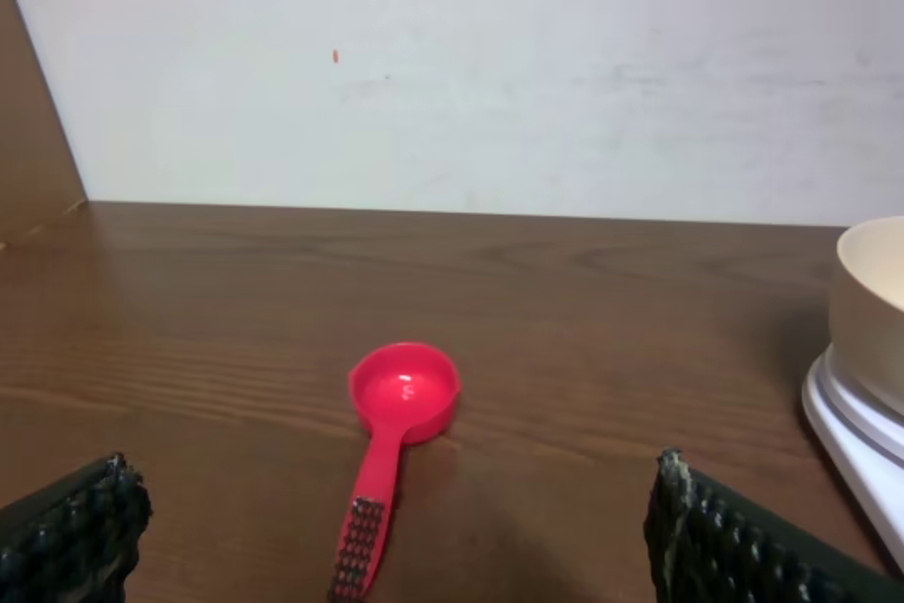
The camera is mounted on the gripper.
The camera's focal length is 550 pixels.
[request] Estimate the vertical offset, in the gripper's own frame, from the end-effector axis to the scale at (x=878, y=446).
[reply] down 112 millimeters
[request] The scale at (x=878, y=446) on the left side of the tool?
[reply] no
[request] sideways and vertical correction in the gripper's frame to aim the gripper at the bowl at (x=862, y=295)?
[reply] right 222 millimeters and down 38 millimeters
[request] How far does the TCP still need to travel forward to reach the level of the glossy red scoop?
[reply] 220 millimeters
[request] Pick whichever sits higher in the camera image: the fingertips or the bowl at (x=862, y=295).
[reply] the bowl at (x=862, y=295)
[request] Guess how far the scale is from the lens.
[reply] 272 millimeters
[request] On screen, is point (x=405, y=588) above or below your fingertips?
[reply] below
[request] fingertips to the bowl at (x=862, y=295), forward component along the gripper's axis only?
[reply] 163 millimeters
